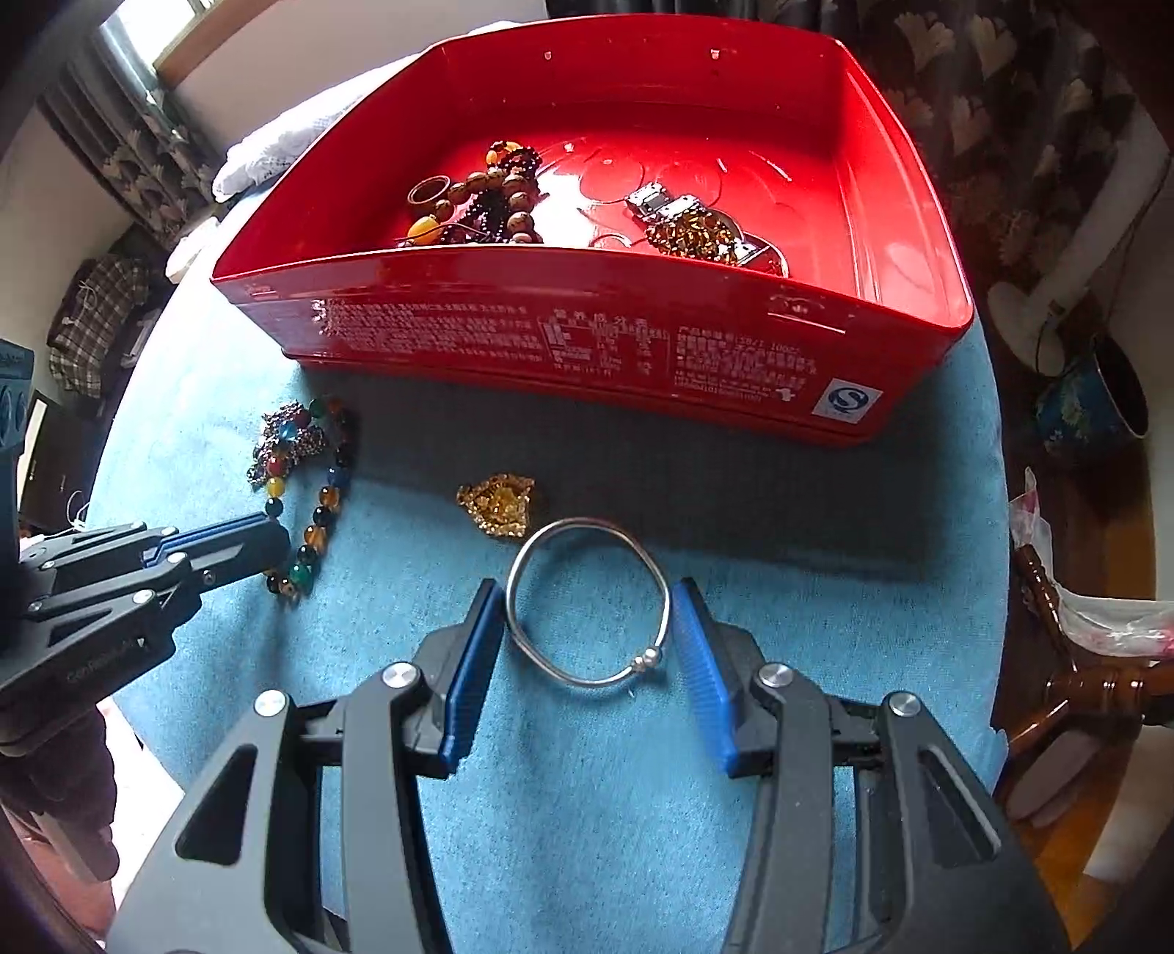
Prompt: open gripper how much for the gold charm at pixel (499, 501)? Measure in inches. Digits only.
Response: 0.8

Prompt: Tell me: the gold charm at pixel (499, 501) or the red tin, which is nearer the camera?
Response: gold charm

